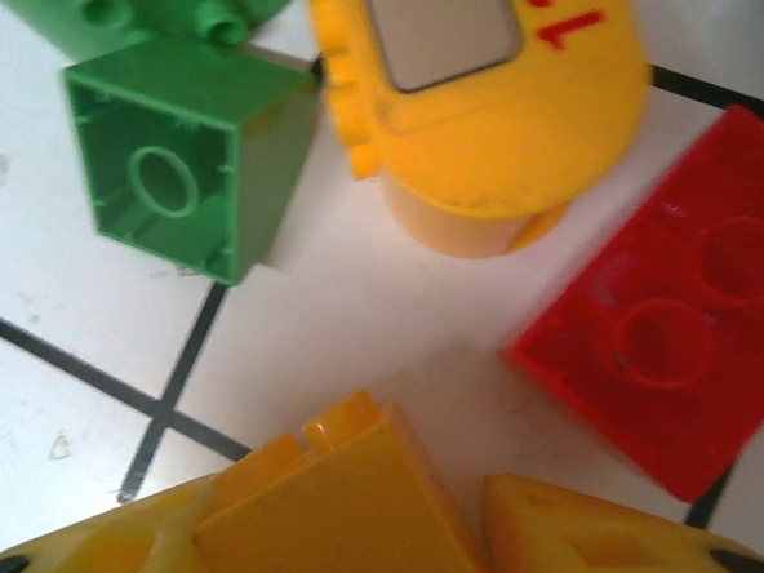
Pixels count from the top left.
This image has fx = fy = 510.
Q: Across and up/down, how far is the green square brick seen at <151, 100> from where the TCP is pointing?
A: left: 3.2 cm, up: 6.7 cm
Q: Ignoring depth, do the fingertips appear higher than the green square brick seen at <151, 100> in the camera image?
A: no
